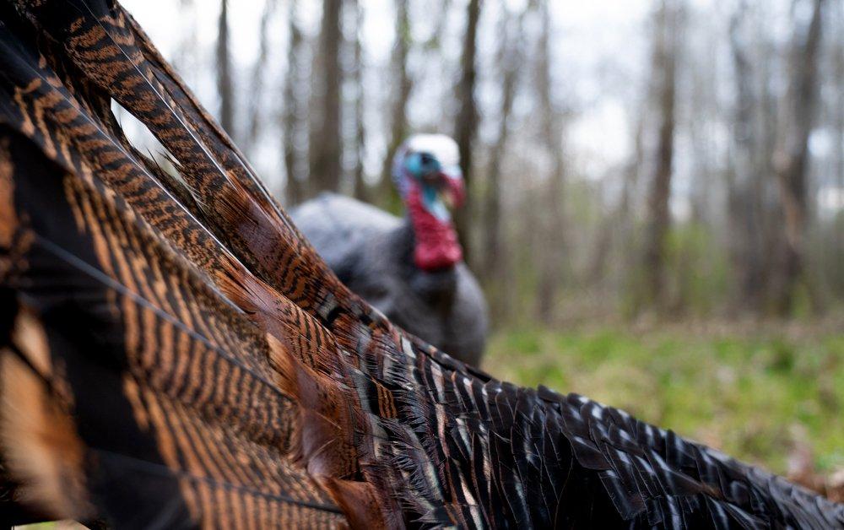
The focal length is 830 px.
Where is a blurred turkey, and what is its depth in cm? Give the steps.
Location: (407, 249)
Endpoints: (393, 161), (471, 364)
Size in the image = sqrt((471 - 393)^2 + (364 - 161)^2) = 217 px
Actual size ≈ 28.0 cm
Depth = focal length * actual size / size in the image = 830 * 28.0 / 217 = 107.1 cm
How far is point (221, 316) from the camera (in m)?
0.495
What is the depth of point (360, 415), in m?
0.537
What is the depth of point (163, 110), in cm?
52.3
